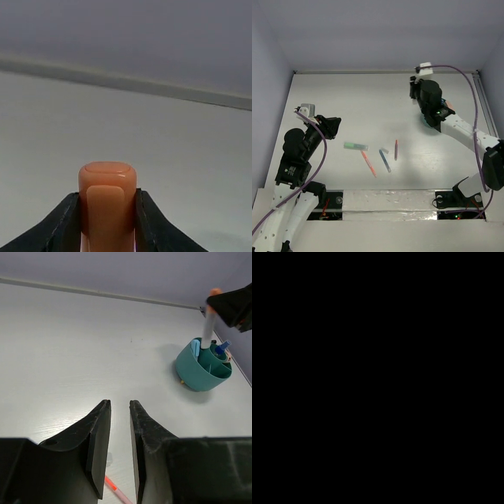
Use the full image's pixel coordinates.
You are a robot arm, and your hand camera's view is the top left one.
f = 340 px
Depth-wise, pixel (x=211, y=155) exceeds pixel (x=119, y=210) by 32.2 centimetres.
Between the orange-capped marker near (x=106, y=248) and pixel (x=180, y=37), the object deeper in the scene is pixel (x=180, y=37).
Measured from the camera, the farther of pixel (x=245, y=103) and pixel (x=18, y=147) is pixel (x=245, y=103).
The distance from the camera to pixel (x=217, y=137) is 47.6 centimetres.
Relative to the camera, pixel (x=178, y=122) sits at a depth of 48.5 centimetres.
